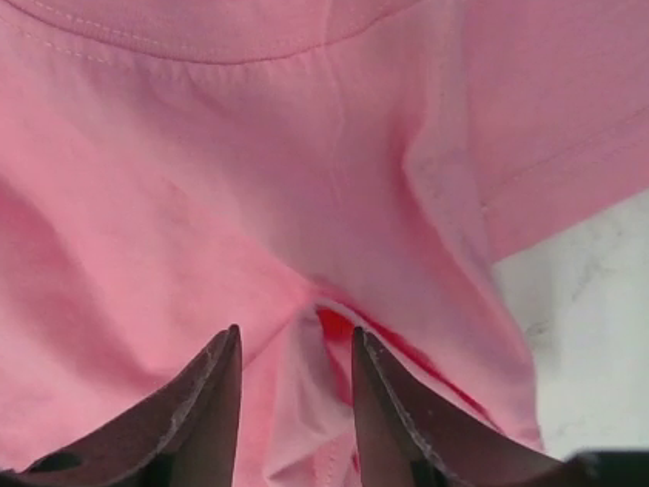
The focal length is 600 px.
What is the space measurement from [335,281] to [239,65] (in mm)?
58

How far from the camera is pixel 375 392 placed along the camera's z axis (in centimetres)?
10.7

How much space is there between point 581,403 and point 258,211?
5.43 inches

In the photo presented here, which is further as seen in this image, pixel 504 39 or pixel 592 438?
pixel 592 438

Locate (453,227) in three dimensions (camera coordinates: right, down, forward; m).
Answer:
(0.034, -0.004, 0.162)

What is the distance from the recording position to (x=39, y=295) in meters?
0.180

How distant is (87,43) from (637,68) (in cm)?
14.6

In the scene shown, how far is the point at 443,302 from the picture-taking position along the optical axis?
160 mm

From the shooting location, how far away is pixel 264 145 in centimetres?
15.0

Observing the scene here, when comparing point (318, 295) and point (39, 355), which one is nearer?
point (318, 295)

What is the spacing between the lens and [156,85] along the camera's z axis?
0.138 m

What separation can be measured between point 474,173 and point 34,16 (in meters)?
0.118

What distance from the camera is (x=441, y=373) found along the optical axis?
0.164 meters

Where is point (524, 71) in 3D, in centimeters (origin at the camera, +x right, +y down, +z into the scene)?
(5.7, -4.9, 17.4)

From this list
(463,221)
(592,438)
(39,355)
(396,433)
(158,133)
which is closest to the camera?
(396,433)

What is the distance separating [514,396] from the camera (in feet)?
0.536

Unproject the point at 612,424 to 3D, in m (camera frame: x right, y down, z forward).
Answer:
(0.102, 0.064, 0.213)

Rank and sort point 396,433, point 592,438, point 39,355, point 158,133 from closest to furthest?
point 396,433
point 158,133
point 39,355
point 592,438

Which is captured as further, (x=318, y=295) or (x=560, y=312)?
(x=560, y=312)

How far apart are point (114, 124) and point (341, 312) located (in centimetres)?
7.2

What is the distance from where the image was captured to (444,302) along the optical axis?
0.160 metres

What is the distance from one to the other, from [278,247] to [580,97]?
0.322 feet

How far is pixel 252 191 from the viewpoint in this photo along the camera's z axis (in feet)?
0.487
